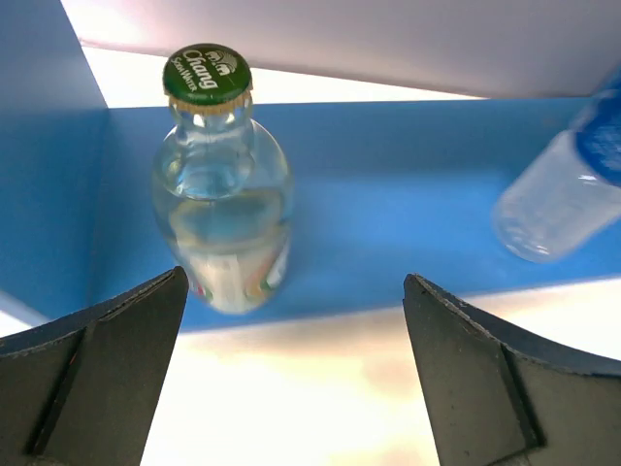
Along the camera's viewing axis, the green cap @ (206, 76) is 12.6 cm out.
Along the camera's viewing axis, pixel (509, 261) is 30.1 cm out.
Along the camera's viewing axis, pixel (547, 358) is 6.9 cm out.
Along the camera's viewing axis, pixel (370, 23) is 35.1 cm out.
